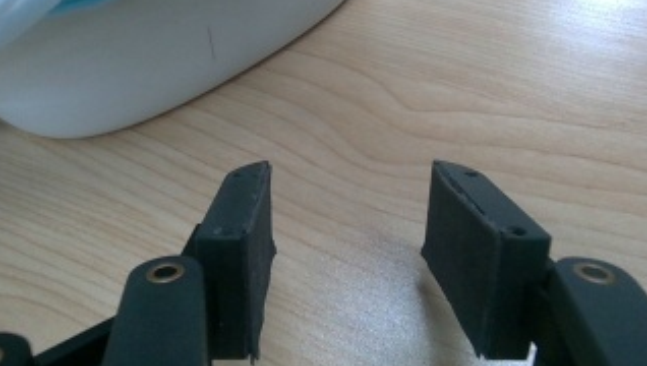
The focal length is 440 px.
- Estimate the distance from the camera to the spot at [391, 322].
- 4.4 inches.
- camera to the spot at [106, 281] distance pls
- 4.9 inches.
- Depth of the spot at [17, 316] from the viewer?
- 4.7 inches.
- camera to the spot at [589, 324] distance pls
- 2.3 inches.
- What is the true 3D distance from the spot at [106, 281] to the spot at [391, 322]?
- 3.1 inches.
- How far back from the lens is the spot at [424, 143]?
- 5.6 inches.
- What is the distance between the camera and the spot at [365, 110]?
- 6.0 inches.
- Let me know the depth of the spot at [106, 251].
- 5.1 inches.
